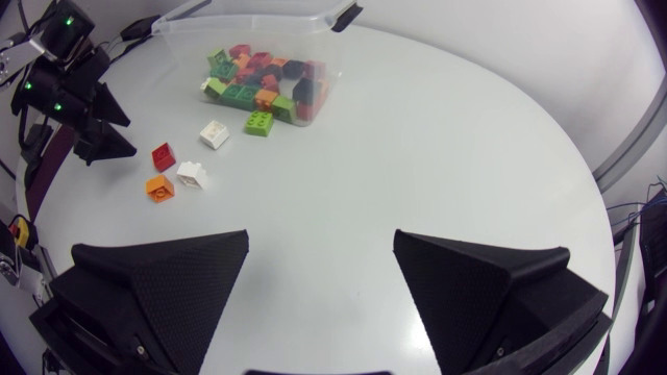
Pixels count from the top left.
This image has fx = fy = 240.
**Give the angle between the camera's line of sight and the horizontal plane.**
about 61 degrees

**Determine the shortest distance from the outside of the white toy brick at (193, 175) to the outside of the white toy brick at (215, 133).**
about 4.0 centimeters

